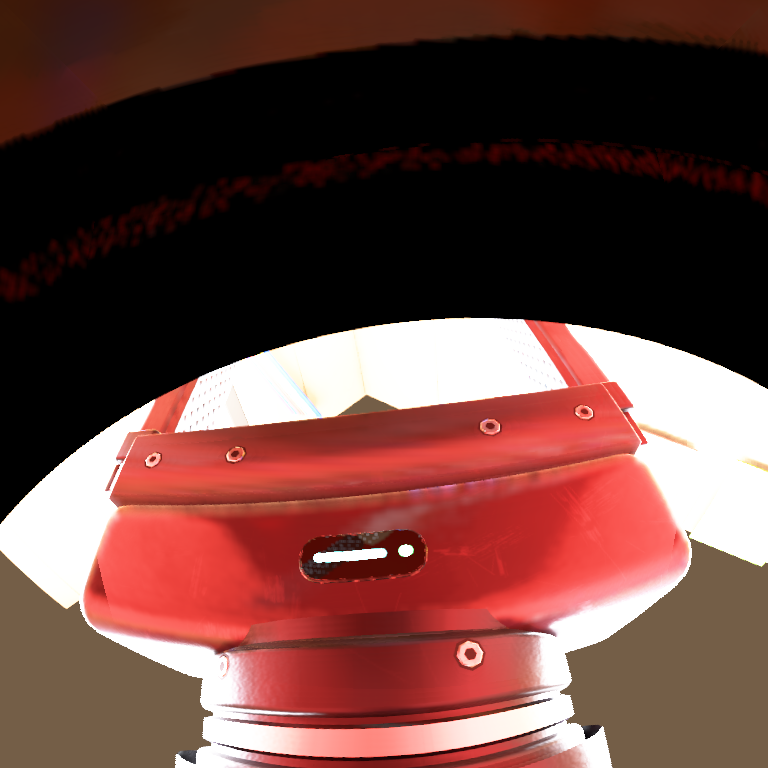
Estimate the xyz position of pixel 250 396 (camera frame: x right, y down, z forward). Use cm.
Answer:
(-49.5, 4.6, 138.2)

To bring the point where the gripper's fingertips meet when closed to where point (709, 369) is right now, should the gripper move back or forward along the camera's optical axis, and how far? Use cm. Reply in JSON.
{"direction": "forward", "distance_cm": 56.1}

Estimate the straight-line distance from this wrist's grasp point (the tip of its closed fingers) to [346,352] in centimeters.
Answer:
154.0

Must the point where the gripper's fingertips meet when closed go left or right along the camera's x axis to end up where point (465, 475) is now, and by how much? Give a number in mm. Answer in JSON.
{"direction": "right", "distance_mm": 22}

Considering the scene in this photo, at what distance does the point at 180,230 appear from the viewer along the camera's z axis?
0.314 feet

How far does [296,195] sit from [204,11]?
0.106 m

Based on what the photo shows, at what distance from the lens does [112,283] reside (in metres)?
0.048

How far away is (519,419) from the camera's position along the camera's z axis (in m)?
0.073

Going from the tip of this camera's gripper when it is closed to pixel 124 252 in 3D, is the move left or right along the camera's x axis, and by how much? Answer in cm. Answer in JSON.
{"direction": "left", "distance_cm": 6.3}

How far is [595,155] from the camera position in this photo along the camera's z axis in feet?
0.559

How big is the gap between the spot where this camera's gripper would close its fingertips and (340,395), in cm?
159.5

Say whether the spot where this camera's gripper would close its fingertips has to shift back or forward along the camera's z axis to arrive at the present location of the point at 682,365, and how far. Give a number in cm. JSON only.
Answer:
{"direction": "forward", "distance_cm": 61.3}

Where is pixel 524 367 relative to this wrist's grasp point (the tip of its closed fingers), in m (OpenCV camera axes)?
(0.058, 0.024, -0.031)

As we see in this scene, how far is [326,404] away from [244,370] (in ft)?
1.509

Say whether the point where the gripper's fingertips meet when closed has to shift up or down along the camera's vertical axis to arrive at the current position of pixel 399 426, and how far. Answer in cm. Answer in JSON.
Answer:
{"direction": "down", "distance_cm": 3.8}

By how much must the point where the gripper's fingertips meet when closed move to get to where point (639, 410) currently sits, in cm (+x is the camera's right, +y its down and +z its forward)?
(73.9, 10.5, 78.2)

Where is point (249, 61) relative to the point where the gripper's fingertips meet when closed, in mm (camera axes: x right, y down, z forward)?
(-79, -180, 20)

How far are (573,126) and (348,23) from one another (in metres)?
0.201

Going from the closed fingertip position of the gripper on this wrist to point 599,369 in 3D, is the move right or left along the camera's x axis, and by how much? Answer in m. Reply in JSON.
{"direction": "right", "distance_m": 0.071}

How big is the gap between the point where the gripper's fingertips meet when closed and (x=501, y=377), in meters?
1.167
